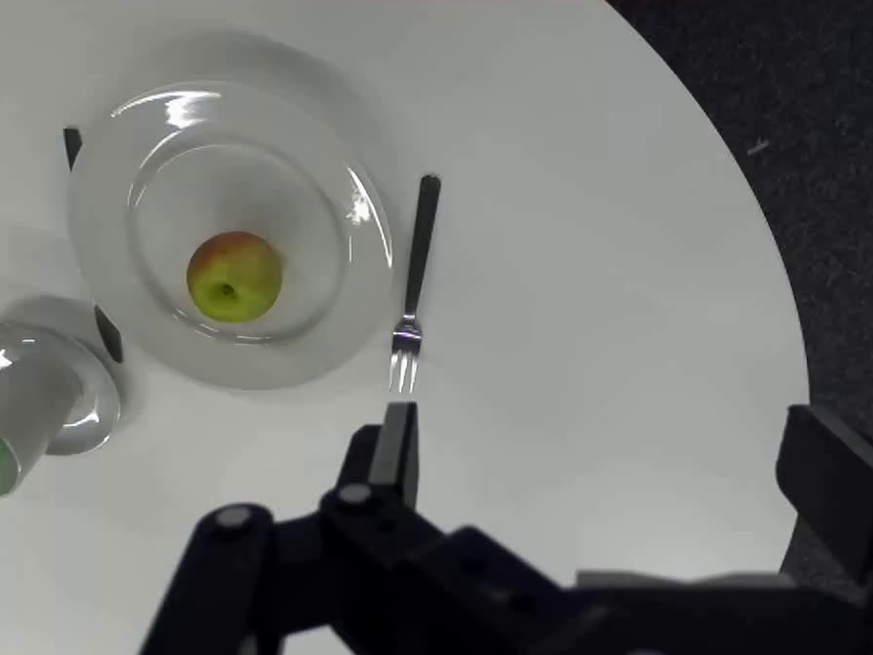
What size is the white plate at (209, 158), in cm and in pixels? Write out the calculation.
True size ≈ 25.4 cm
Edges: (159, 88), (300, 382)
Size in the image = sqrt((300 - 159)^2 + (382 - 88)^2) = 326 px
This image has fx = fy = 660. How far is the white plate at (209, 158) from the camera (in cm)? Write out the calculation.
Distance from the camera = focal length * true size / size in the image = 660 * 25.4 / 326 = 51.4 cm
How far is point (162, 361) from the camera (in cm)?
58.1
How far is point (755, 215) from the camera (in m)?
0.523
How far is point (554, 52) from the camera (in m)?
0.476
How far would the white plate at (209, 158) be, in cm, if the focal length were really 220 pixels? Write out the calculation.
Distance from the camera = focal length * true size / size in the image = 220 * 25.4 / 326 = 17.1 cm
